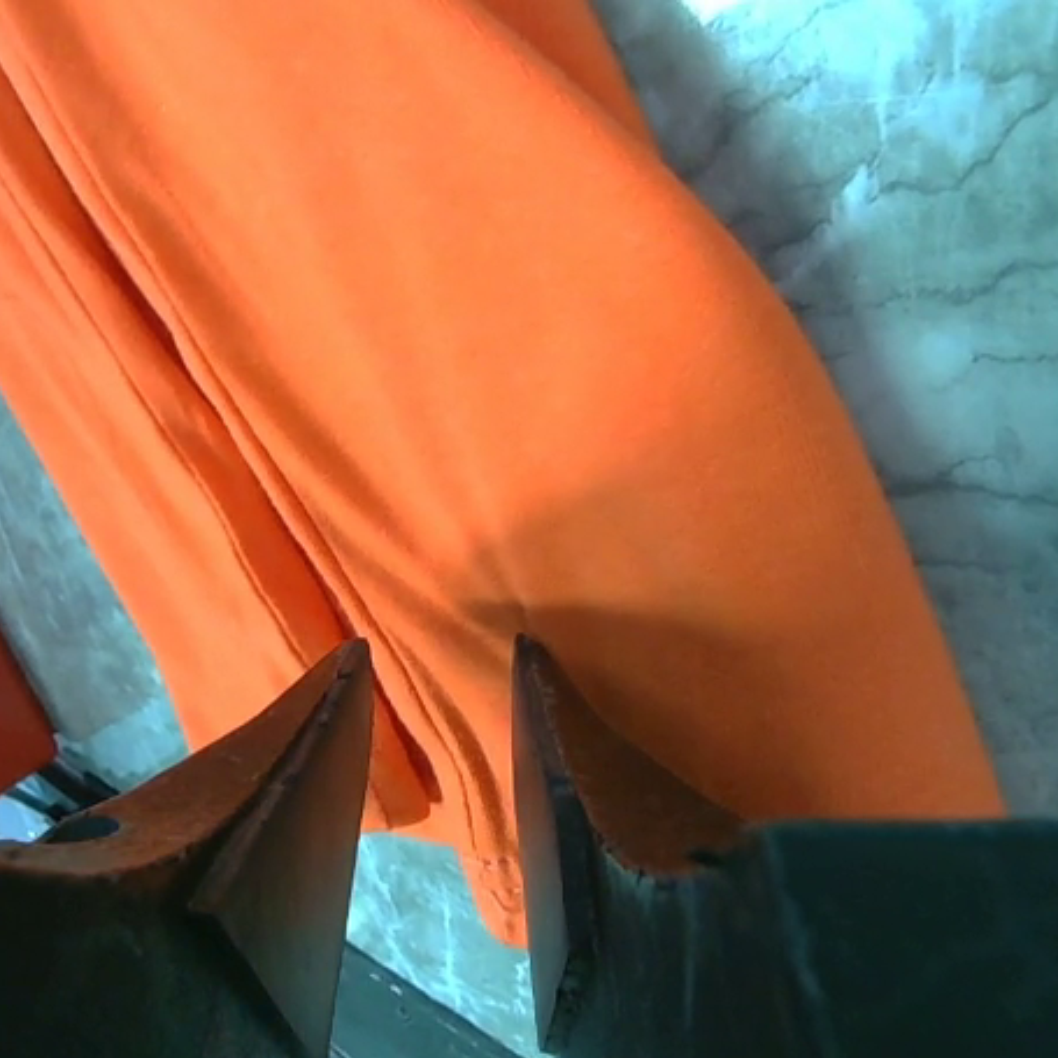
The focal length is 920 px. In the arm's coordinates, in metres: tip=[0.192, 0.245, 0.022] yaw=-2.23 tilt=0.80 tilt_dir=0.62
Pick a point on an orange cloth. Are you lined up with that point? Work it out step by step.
Orange cloth: at (363, 326)
Where the gripper would land if lowered straight down: (472, 643)
Offset right in the image ≈ -0.021 m
Offset up in the image ≈ 0.050 m
Image right, in the arm's axes = (cos(yaw), sin(yaw)) = (cos(-2.23), sin(-2.23)) = (-0.612, -0.790)
Image up, in the arm's axes = (-sin(yaw), cos(yaw)) = (0.790, -0.612)
Move = offset right × image right + offset up × image up = -0.021 × (-0.612, -0.790) + 0.050 × (0.790, -0.612) = (0.052, -0.014) m
Target = tip + move = (0.192, 0.245) + (0.052, -0.014) = (0.244, 0.231) m
Length of the move = √(0.052² + (-0.014)²) = 0.054 m
Lined up (within 0.02 m)? 0.054 ≥ 0.02, so no
